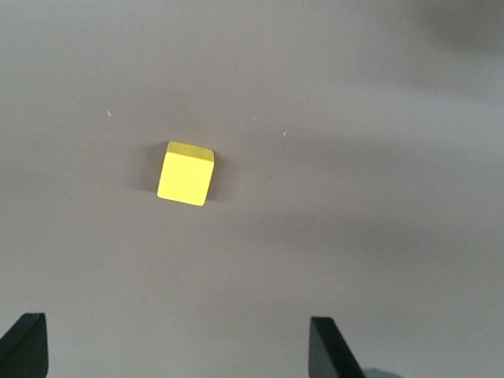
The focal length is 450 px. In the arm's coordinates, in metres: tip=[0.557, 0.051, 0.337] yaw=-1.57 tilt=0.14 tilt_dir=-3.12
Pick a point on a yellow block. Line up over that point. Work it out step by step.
Yellow block: pixel (186, 172)
Spot straight below the gripper: (197, 140)
Offset right in the picture ≈ -0.011 m
Offset up in the picture ≈ -0.025 m
Picture right, in the arm's axes = (cos(yaw), sin(yaw)) = (cos(-1.57), sin(-1.57)) = (0.001, -1.000)
Picture up, in the arm's axes = (-sin(yaw), cos(yaw)) = (1.000, 0.001)
Move = offset right × picture right + offset up × picture up = -0.011 × (0.001, -1.000) + (-0.025) × (1.000, 0.001) = (-0.025, 0.011) m
Goal = tip + move = (0.557, 0.051) + (-0.025, 0.011) = (0.532, 0.062) m
Distance to move = √((-0.025)² + 0.011²) = 0.027 m
Already lined up (within 0.02 m)? 0.027 ≥ 0.02, so no
